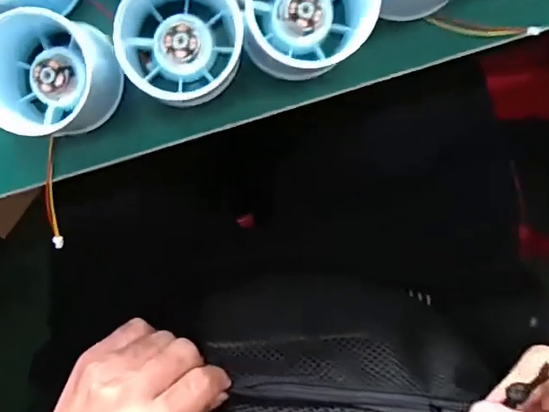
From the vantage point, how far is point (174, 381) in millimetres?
313

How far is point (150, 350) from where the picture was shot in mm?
322

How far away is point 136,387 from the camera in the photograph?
296mm

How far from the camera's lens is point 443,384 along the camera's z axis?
0.36 meters

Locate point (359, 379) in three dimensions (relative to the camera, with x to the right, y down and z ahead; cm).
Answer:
(5.1, 11.2, 36.5)

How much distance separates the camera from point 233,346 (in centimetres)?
38.7

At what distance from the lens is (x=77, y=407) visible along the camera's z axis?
0.984 feet

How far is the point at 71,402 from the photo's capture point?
30.7cm

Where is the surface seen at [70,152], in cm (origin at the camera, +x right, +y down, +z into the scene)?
(-10.6, -2.8, 25.2)

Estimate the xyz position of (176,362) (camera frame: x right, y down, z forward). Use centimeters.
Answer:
(-6.2, 9.3, 31.5)

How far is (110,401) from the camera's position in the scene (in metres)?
0.29

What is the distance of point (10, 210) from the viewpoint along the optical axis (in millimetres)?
891
